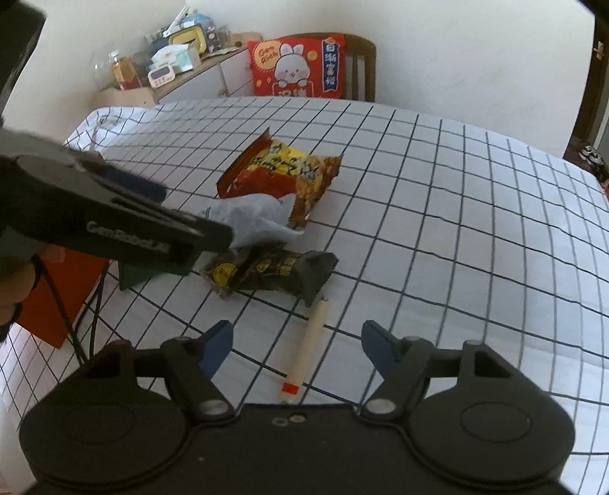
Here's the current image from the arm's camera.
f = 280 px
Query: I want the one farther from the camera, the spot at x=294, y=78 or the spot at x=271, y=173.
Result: the spot at x=294, y=78
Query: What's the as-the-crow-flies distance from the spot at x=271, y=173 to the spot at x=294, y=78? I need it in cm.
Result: about 81.9 cm
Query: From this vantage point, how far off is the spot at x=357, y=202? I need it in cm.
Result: about 28.1 cm
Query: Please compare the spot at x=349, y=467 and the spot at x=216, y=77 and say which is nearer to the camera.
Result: the spot at x=349, y=467
